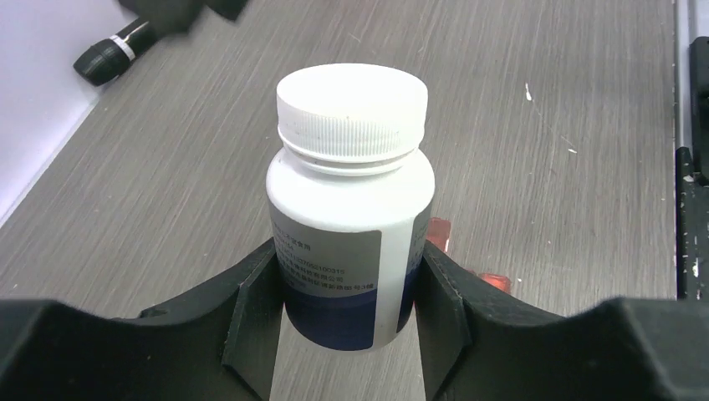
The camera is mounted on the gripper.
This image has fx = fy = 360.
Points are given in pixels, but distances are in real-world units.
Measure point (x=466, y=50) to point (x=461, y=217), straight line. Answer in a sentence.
It's about 236 mm.
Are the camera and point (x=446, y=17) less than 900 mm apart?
Yes
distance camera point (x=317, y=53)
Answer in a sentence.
It's roughly 493 mm from the lens.
